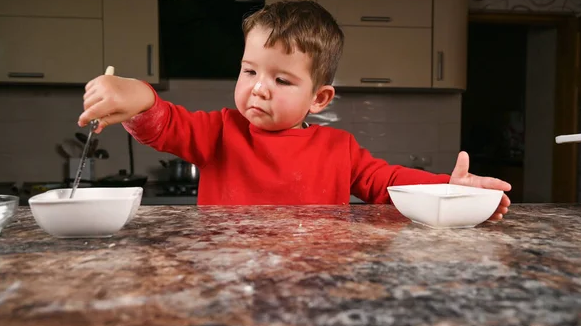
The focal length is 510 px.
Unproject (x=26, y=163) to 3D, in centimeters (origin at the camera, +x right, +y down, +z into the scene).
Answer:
(-157, 0, 304)

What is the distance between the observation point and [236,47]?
2.87 meters

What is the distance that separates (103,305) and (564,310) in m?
0.33

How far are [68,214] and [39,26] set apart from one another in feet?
8.24

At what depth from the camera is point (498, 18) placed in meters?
3.38

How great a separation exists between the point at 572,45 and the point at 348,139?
279 centimetres

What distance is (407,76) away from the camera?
295 centimetres

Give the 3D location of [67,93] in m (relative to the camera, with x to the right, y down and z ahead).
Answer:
(-1.33, -0.41, 3.04)

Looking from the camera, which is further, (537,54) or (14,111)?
(537,54)

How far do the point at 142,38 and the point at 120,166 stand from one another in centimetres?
80

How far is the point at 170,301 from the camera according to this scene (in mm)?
369

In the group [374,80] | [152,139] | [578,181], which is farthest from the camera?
[578,181]

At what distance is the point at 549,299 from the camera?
380 mm

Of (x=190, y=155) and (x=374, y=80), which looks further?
(x=374, y=80)

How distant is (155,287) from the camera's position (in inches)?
15.9

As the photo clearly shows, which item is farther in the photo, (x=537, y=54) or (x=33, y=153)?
(x=537, y=54)

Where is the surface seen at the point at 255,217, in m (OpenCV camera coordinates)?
(-0.05, 0.08, 0.78)

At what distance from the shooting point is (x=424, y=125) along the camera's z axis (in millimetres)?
3288

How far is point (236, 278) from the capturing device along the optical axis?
0.43m

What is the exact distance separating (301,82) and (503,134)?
3841mm

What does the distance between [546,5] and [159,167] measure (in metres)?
2.75

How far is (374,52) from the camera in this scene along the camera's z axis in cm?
292

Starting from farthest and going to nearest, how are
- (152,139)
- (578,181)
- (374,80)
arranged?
(578,181), (374,80), (152,139)
